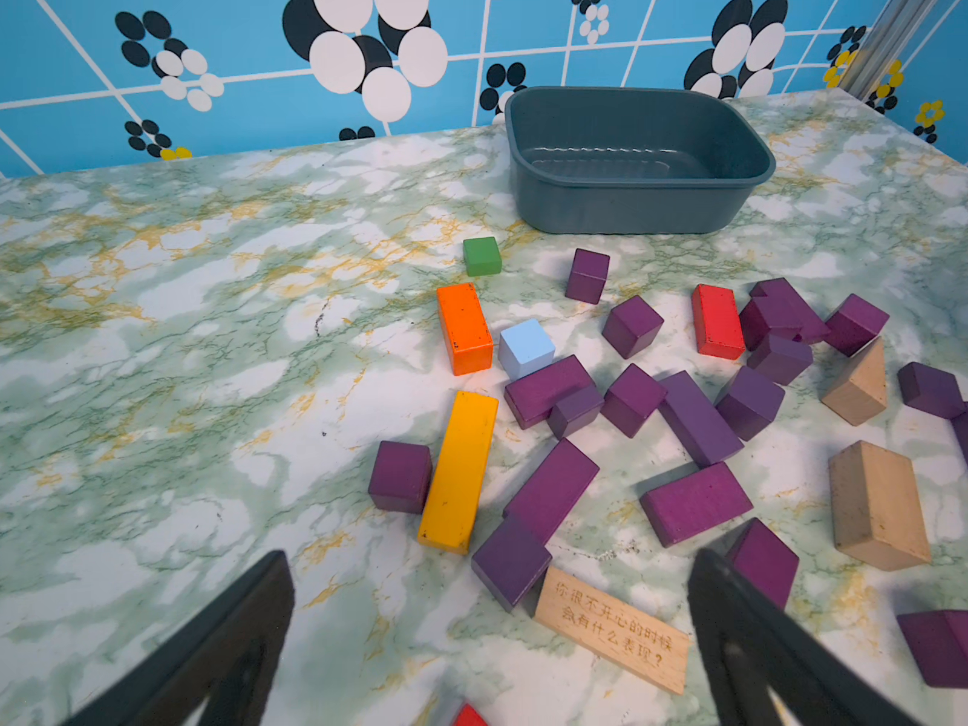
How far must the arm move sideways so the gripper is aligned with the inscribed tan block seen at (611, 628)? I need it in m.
0.065 to the right
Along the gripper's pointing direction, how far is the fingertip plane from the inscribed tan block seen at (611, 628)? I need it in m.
0.060
